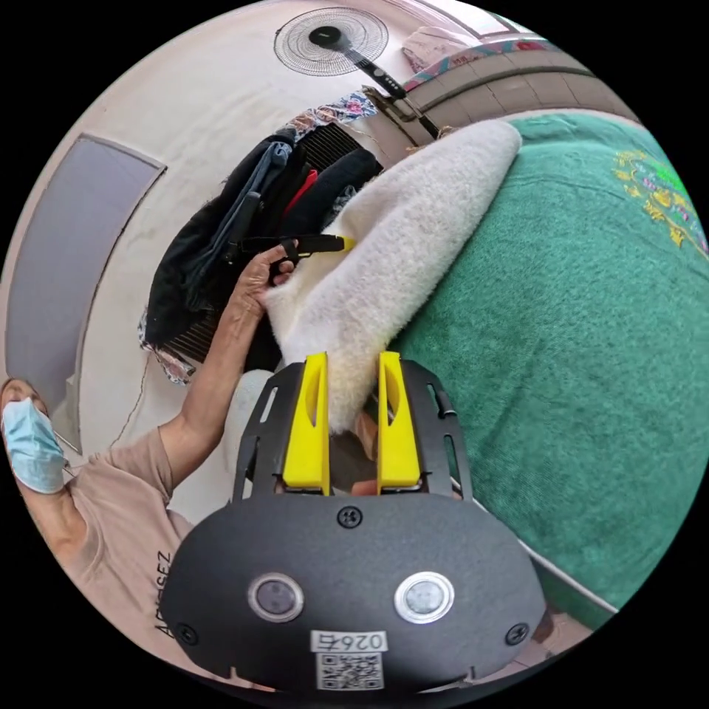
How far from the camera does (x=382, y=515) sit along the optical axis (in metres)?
0.044

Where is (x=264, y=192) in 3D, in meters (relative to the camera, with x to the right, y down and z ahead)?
(-0.195, -0.360, 0.333)

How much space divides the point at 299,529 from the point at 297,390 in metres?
0.060

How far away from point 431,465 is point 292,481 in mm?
47

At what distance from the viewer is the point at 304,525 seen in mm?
42

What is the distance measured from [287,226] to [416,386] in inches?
18.32

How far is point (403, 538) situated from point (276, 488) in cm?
4.2

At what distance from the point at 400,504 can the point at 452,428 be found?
40 millimetres

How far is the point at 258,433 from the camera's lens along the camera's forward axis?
7.4 centimetres

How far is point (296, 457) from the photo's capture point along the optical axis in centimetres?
6.7

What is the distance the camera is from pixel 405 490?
0.061m

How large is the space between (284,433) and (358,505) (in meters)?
0.041

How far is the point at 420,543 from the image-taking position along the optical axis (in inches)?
1.49

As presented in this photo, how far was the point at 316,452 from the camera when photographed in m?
0.069

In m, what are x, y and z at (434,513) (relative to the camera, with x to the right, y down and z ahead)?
(0.021, 0.040, 0.044)

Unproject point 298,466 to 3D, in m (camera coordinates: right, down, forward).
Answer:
(-0.020, 0.036, 0.064)

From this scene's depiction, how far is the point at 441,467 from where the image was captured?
63mm

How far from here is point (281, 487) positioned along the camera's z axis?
6.0cm
